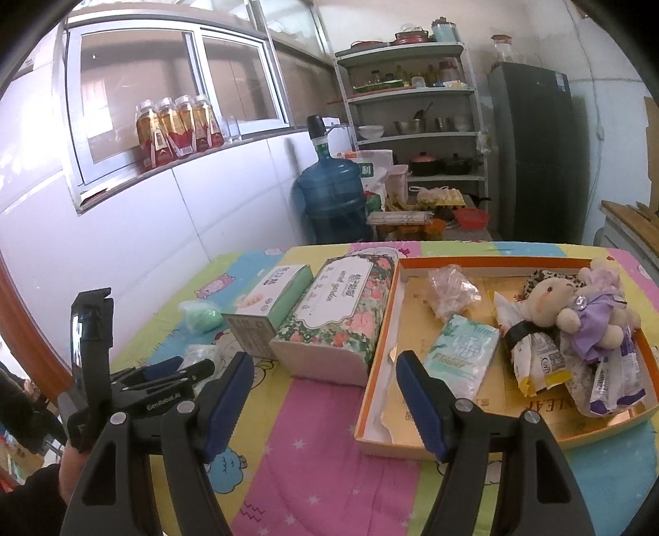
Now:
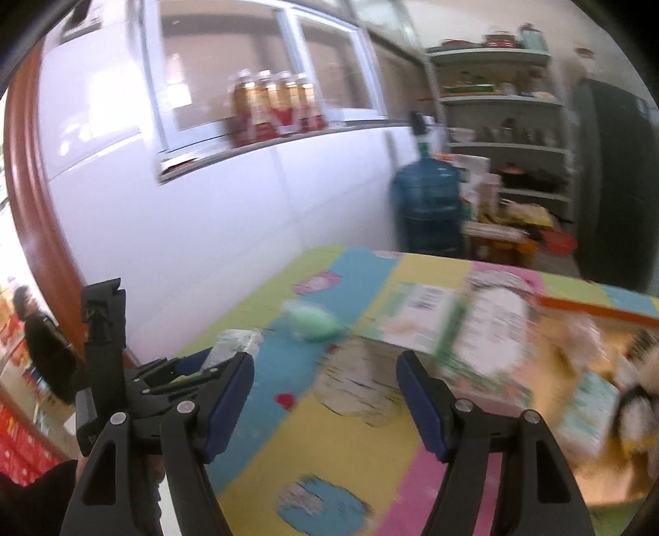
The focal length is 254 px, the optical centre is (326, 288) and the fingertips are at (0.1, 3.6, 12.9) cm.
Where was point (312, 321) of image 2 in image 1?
[204, 315]
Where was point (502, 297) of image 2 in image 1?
[347, 264]
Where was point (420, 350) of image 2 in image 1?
[262, 315]
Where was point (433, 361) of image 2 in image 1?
[270, 322]
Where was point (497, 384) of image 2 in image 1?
[326, 333]
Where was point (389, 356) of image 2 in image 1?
[247, 327]
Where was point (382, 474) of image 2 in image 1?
[254, 430]
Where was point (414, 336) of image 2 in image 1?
[260, 306]
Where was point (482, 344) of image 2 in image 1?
[317, 303]
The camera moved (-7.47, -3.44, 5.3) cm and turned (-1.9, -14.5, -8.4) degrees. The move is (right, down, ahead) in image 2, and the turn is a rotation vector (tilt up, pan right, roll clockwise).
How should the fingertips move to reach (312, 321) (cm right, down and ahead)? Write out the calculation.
Same point in image 1: (204, 315)
Lens distortion: too large to triangulate
Estimated depth ~ 30.2 cm
Right of the camera = (x - centre x) * depth / focal length = (312 - 326) * 30.2 / 254 = -1.7 cm
Down from the camera = (y - centre y) * depth / focal length = (321 - 288) * 30.2 / 254 = 3.9 cm
From the fingertips = (right, down, depth) - fingertips = (-1.7, 3.9, 30.2) - (0.1, 3.6, 12.9) = (-1.8, 0.3, 17.3) cm
Is that point where the fingertips would close? no
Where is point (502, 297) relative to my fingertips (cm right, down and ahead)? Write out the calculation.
Same point in image 1: (347, 264)
Lens distortion: too large to triangulate
Estimated depth ~ 20.1 cm
Right of the camera ~ 16.9 cm
Down from the camera ~ 0.9 cm
From the fingertips = (right, down, depth) - fingertips = (16.9, 0.9, 20.1) - (0.1, 3.6, 12.9) = (16.8, -2.7, 7.2) cm
Is that point where the fingertips would close? no
